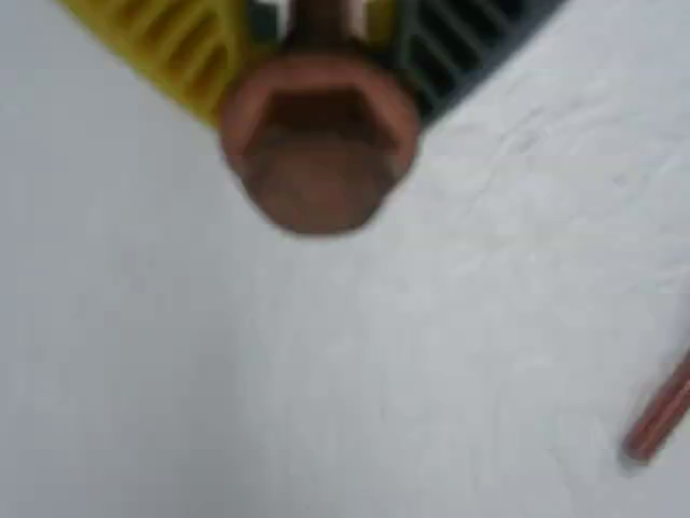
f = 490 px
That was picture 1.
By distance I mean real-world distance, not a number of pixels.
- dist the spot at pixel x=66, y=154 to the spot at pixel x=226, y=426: 0.208 m
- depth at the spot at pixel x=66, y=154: 0.329 m
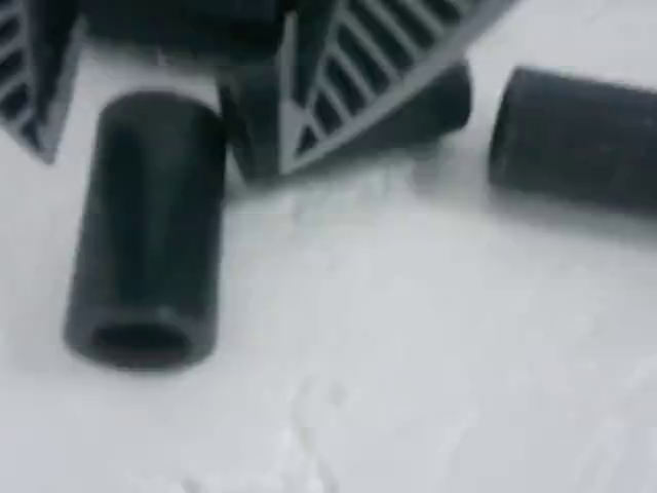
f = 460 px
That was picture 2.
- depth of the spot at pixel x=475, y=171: 0.165 m
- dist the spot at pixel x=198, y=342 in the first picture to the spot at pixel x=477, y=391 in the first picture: 0.163 m
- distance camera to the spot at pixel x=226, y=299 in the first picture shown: 0.298 m
